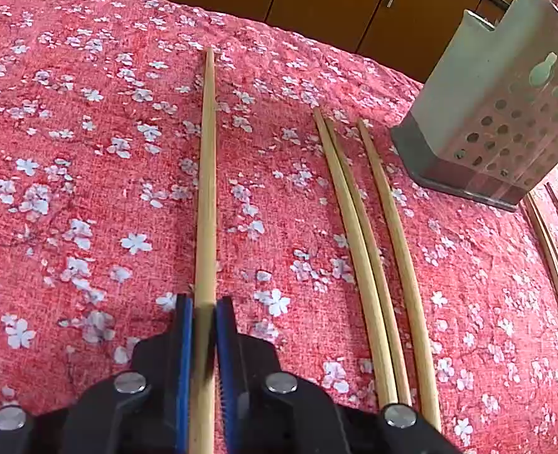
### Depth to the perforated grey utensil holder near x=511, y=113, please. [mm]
194 millimetres

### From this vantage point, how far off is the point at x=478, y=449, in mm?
135 millimetres

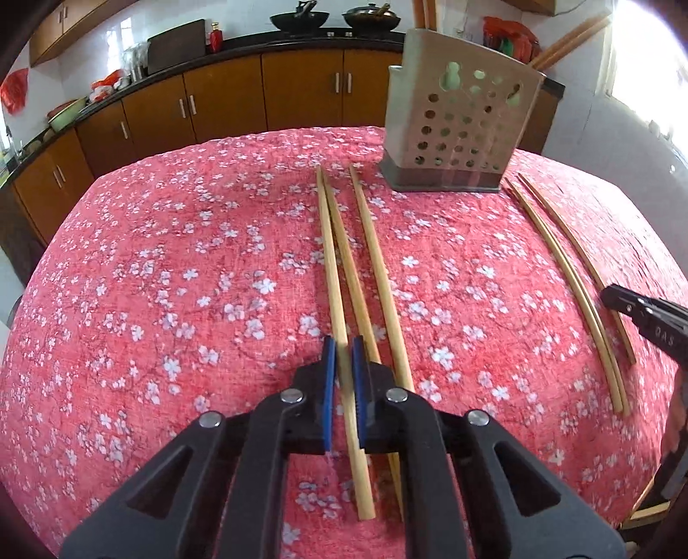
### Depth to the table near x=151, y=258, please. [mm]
161 millimetres

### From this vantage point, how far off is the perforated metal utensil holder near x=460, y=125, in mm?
170 millimetres

